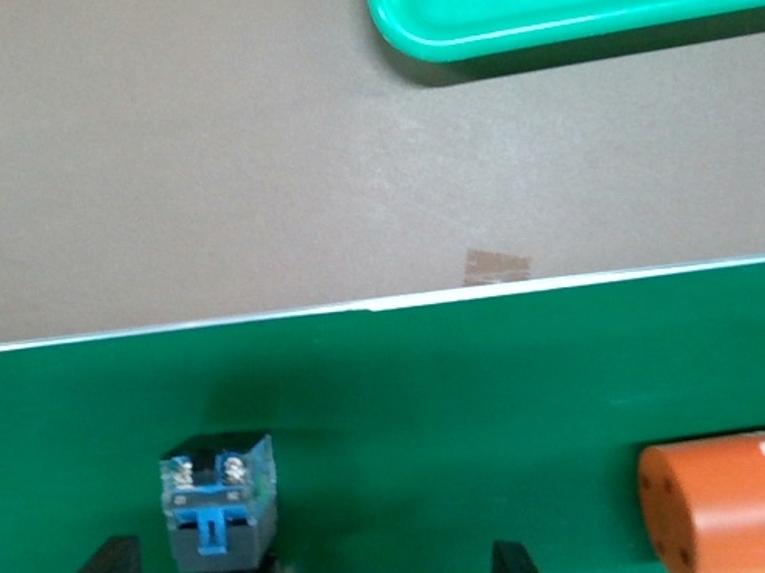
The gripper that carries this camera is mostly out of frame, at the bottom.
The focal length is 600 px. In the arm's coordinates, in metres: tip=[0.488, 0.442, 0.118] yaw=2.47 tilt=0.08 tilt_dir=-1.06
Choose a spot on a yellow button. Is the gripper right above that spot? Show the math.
Yellow button: pixel (226, 559)
Going straight down, the gripper lands at: (341, 490)
Error right in the picture ≈ -0.031 m
Error up in the picture ≈ -0.008 m
Picture right, in the arm's axes = (cos(yaw), sin(yaw)) = (cos(2.47), sin(2.47)) = (-0.783, 0.622)
Picture up, in the arm's axes = (-sin(yaw), cos(yaw)) = (-0.622, -0.783)
Move = error right × picture right + error up × picture up = -0.031 × (-0.783, 0.622) + (-0.008) × (-0.622, -0.783) = (0.029, -0.013) m
New position = tip + move = (0.488, 0.442) + (0.029, -0.013) = (0.517, 0.429) m
Length of the move = √(0.029² + (-0.013)²) = 0.032 m
Lined up (within 0.02 m)? 0.032 ≥ 0.02, so no
